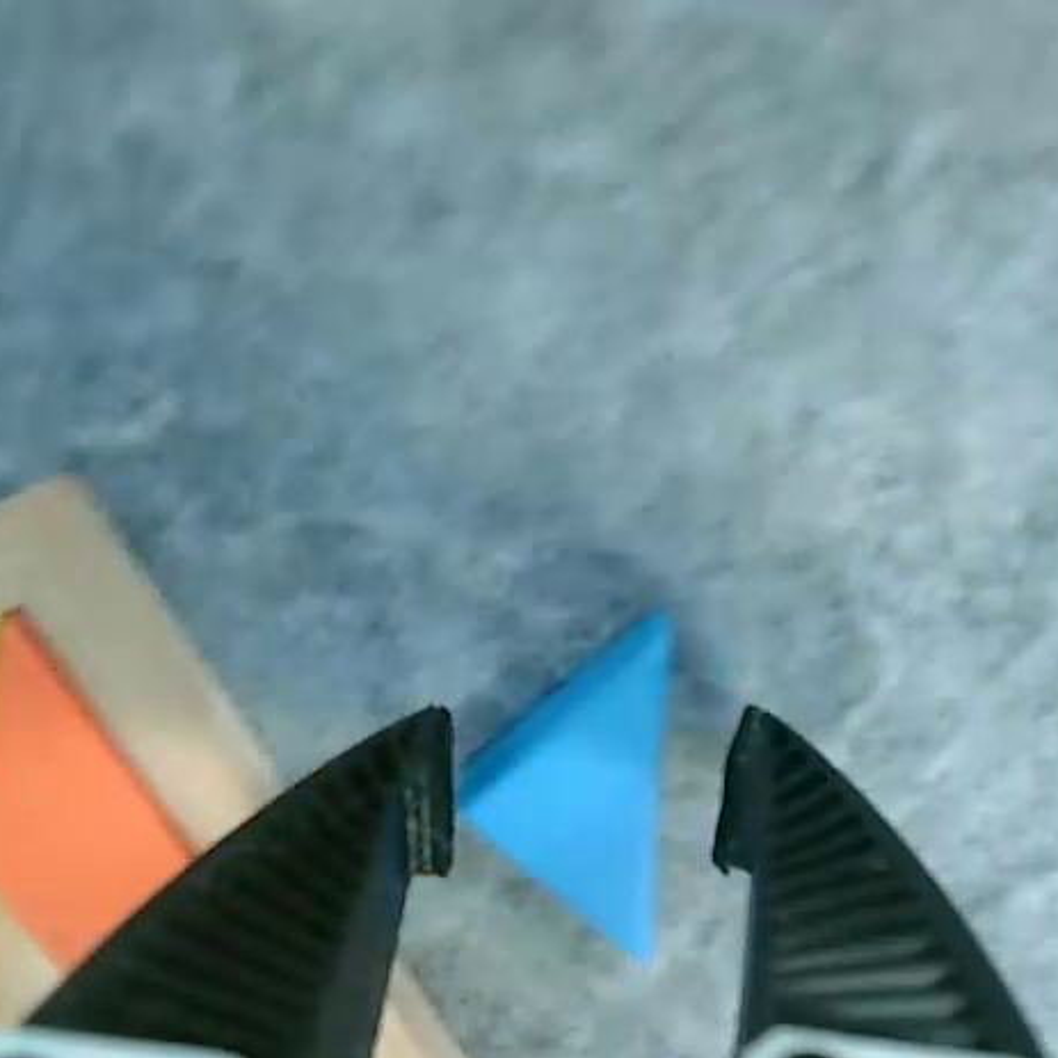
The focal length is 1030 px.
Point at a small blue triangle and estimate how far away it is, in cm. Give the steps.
Location: (558, 789)
Opposite edges: (463, 775), (659, 787)
Apparent size = √((659 - 463)² + (787 - 775)²) = 196 px
Actual size ≈ 2.4 cm
Distance from the camera = focal length × actual size / apparent size = 1030 × 2.4 / 196 = 12.6 cm
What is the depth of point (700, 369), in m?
0.11
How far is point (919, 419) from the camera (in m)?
0.11
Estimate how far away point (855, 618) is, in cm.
11.9
